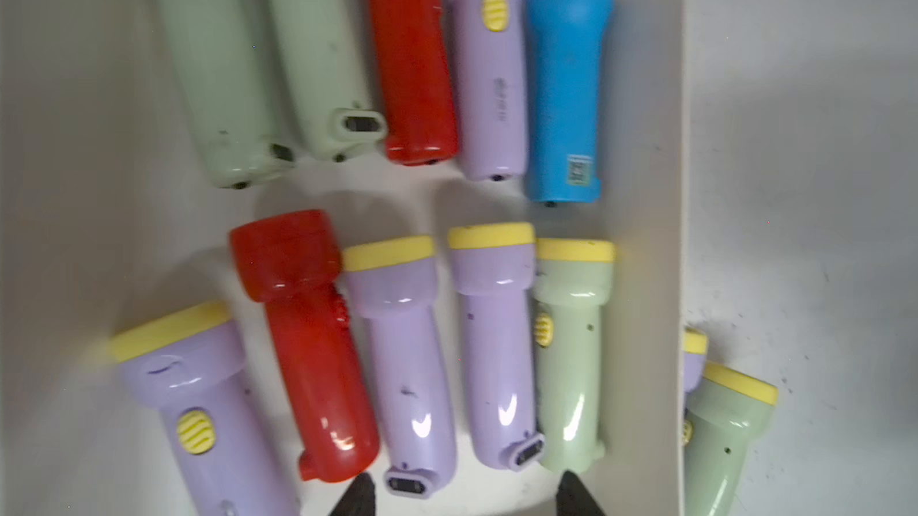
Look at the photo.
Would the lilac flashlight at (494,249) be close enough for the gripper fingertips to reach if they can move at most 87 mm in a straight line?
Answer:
nope
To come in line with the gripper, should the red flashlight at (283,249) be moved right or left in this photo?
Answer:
right
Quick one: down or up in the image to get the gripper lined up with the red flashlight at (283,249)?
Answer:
up
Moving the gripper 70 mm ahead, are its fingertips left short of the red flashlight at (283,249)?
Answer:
yep
